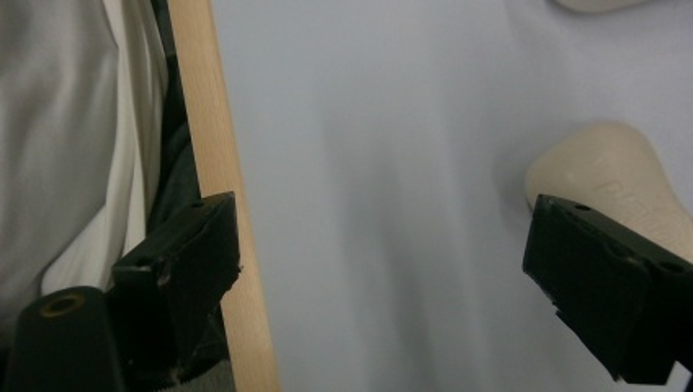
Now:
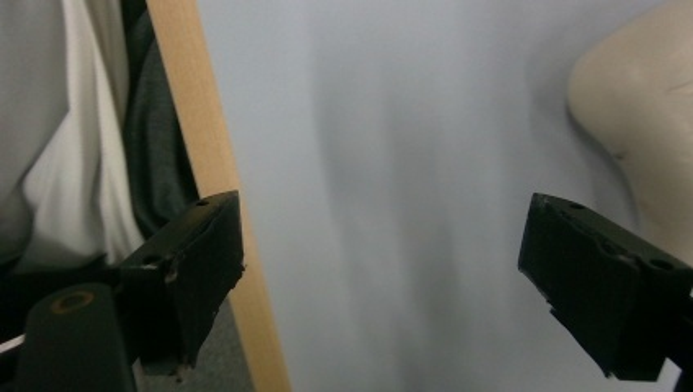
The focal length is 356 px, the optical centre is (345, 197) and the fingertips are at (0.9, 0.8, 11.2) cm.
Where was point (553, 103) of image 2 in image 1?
[516, 199]
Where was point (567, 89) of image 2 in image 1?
[525, 187]
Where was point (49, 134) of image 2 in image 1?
[81, 228]
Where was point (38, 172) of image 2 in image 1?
[62, 263]
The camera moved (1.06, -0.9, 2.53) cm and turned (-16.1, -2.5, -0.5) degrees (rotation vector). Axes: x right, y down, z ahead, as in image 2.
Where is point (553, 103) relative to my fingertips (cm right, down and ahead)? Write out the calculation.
In image 1: (516, 199)
Lens distortion: small
Corrected for the turn = (516, 199) rotated by (16.1, 2.5, 0.5) degrees = (543, 97)
Parallax in x = 543 - 553 = -10 px
Pixels from centre = 543 - 345 = 198 px
Depth = (focal length * move right - pixels from centre * move ahead) / parallax = (356 * 1.06 - 198 * 2.53) / (-10) = (377.36 - 500.94) / (-10) = -123.58 / (-10) = 12.4 cm
Right of the camera = (x - centre x) * depth / focal length = (553 - 345) * 12.4 / 356 = 7.2 cm
Down from the camera = (y - centre y) * depth / focal length = (103 - 197) * 12.4 / 356 = -3.3 cm
Offset = (right, down, depth) - fingertips = (7.2, -3.3, 12.4) - (0.9, 0.8, 11.2) = (6.3, -4.1, 1.2) cm
Between the fingers? no
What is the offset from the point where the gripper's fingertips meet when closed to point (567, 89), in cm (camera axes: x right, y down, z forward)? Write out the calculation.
In image 1: (525, 187)
Lens distortion: small
Corrected for the turn = (525, 187) rotated by (16.1, 2.5, 0.5) degrees = (555, 84)
Parallax in x = 555 - 567 = -12 px
Pixels from centre = 555 - 345 = 210 px
Depth = (focal length * move right - pixels from centre * move ahead) / parallax = (356 * 1.06 - 210 * 2.53) / (-12) = (377.36 - 531.3) / (-12) = -153.94 / (-12) = 12.8 cm
Right of the camera = (x - centre x) * depth / focal length = (567 - 345) * 12.8 / 356 = 8.0 cm
Down from the camera = (y - centre y) * depth / focal length = (89 - 197) * 12.8 / 356 = -3.9 cm
Offset = (right, down, depth) - fingertips = (8.0, -3.9, 12.8) - (0.9, 0.8, 11.2) = (7.1, -4.7, 1.6) cm
Between the fingers? no
